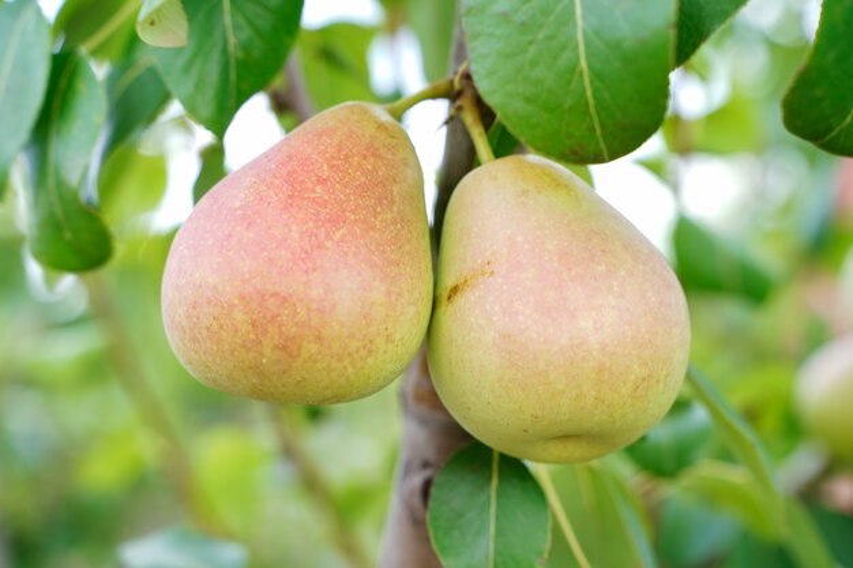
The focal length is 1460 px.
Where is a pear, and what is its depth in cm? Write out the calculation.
Location: (551, 316)
Endpoints: (493, 161), (602, 452)
Span in pixels = sqrt((602 - 493)^2 + (452 - 161)^2) = 311 px
Real span: about 8.2 cm
Distance = focal length * real span / span in pixels = 1460 * 8.2 / 311 = 38.5 cm
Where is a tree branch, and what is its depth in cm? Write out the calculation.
Location: (424, 398)
Endpoints: (408, 565), (457, 14)
Span in pixels = sqrt((457 - 408)^2 + (565 - 14)^2) = 553 px
Real span: about 17.5 cm
Distance = focal length * real span / span in pixels = 1460 * 17.5 / 553 = 46.2 cm
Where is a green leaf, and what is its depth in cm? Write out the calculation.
Location: (66, 169)
Endpoints: (63, 267), (68, 55)
Span in pixels = sqrt((68 - 63)^2 + (267 - 55)^2) = 212 px
Real span: about 6.8 cm
Distance = focal length * real span / span in pixels = 1460 * 6.8 / 212 = 46.8 cm
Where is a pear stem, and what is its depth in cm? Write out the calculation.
Location: (472, 115)
Endpoints: (459, 70), (485, 162)
Span in pixels = sqrt((485 - 459)^2 + (162 - 70)^2) = 96 px
Real span: about 2.8 cm
Distance = focal length * real span / span in pixels = 1460 * 2.8 / 96 = 42.6 cm
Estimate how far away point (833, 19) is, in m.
0.369
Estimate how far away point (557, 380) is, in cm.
37.4
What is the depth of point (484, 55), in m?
0.376
